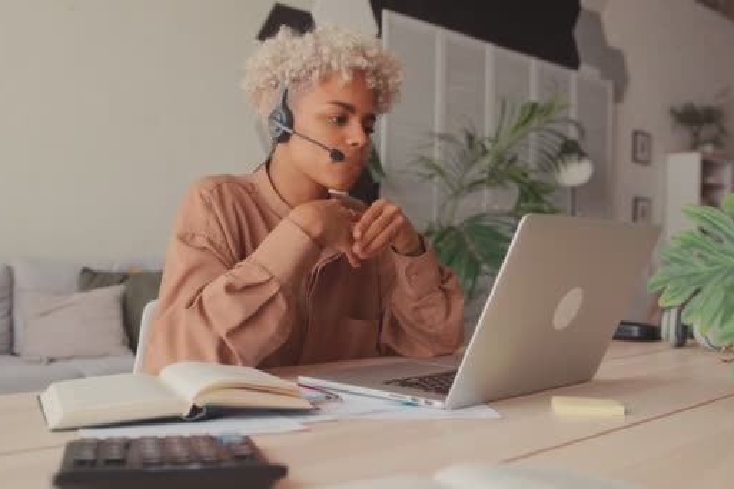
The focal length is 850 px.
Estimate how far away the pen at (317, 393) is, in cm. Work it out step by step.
Edge pixels: (303, 391), (342, 399)
True span parallel to the image plane: about 5.8 cm
Span in pixels = sqrt((342 - 303)^2 + (399 - 391)^2) = 40 px
Depth = focal length * true span / span in pixels = 850 * 5.8 / 40 = 123.2 cm
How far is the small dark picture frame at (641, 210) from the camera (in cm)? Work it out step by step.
Edge pixels: (641, 196), (641, 222)
True span parallel to the image plane: about 21.5 cm
Span in pixels = 222 - 196 = 26 px
Depth = focal length * true span / span in pixels = 850 * 21.5 / 26 = 702.9 cm
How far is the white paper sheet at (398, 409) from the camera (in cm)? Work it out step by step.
Edge pixels: (296, 417), (500, 414)
True span parallel to the image plane: about 26.3 cm
Span in pixels = sqrt((500 - 296)^2 + (417 - 414)^2) = 204 px
Depth = focal length * true span / span in pixels = 850 * 26.3 / 204 = 109.6 cm
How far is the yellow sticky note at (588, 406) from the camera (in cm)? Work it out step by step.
Edge pixels: (550, 405), (625, 408)
True span parallel to the image plane: about 10.1 cm
Span in pixels = sqrt((625 - 550)^2 + (408 - 405)^2) = 75 px
Depth = focal length * true span / span in pixels = 850 * 10.1 / 75 = 114.5 cm
